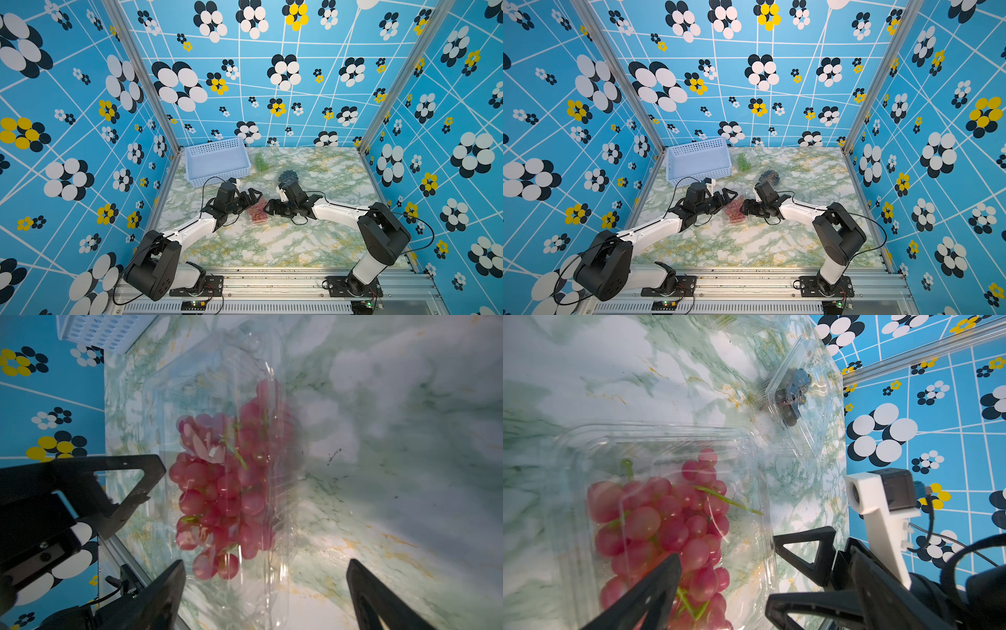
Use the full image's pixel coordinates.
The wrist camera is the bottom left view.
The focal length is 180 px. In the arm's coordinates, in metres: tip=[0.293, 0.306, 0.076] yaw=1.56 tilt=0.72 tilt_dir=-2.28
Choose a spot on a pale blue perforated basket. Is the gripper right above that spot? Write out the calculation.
Pale blue perforated basket: pixel (103, 331)
Spot straight below the gripper: (305, 531)
Error right in the image ~ -0.314 m
Error up in the image ~ 0.247 m
Image right, in the arm's axes = (cos(yaw), sin(yaw)) = (cos(1.56), sin(1.56)) = (0.011, 1.000)
Image up, in the arm's axes = (-sin(yaw), cos(yaw)) = (-1.000, 0.011)
Move = error right * image right + error up * image up = -0.314 * (0.011, 1.000) + 0.247 * (-1.000, 0.011) = (-0.250, -0.311) m
Goal = tip + move = (0.293, 0.306) + (-0.250, -0.311) = (0.043, -0.005) m
Distance to move = sqrt((-0.250)**2 + (-0.311)**2) = 0.399 m
Lined up (within 0.02 m)? 0.399 >= 0.02, so no
